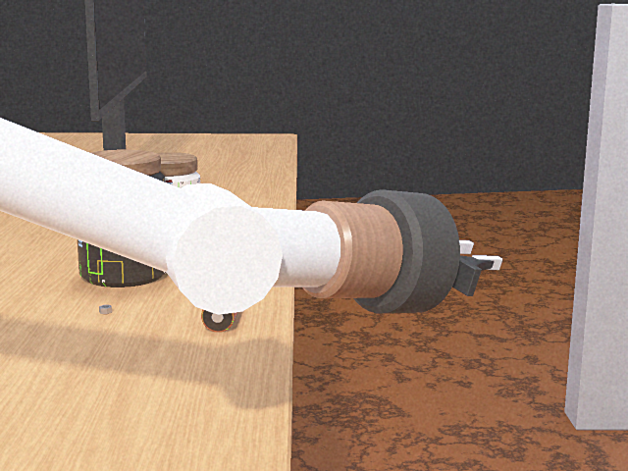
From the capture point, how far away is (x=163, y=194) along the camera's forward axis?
1.514 ft

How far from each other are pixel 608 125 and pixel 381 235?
1.535 m

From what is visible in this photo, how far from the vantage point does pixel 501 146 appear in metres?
4.713

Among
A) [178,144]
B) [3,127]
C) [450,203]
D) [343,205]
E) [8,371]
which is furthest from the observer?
[450,203]

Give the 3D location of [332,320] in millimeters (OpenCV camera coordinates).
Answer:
(56, 264, 2815)

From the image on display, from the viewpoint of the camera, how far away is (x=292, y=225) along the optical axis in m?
0.494

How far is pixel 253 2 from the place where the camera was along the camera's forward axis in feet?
14.005

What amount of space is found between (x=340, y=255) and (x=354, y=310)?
7.912 feet

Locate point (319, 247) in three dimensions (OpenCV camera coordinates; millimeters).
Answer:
(3, 7, 500)

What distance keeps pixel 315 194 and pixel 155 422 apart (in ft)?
13.185

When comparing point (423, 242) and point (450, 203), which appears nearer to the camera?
point (423, 242)

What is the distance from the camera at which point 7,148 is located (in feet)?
1.443

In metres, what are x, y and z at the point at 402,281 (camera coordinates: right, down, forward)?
(0.052, 0.027, 0.533)

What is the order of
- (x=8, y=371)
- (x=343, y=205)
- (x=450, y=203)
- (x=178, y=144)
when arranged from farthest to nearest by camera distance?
(x=450, y=203)
(x=178, y=144)
(x=8, y=371)
(x=343, y=205)

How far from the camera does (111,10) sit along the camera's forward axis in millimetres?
1098

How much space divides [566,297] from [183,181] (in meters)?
2.385

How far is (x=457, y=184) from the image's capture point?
471.3 centimetres

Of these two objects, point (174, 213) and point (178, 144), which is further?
point (178, 144)

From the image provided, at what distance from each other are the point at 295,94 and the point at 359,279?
3.968 m

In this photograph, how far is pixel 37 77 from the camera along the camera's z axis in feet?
13.603

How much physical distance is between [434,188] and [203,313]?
159.69 inches

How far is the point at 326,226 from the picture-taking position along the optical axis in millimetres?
508

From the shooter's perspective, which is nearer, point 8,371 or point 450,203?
point 8,371
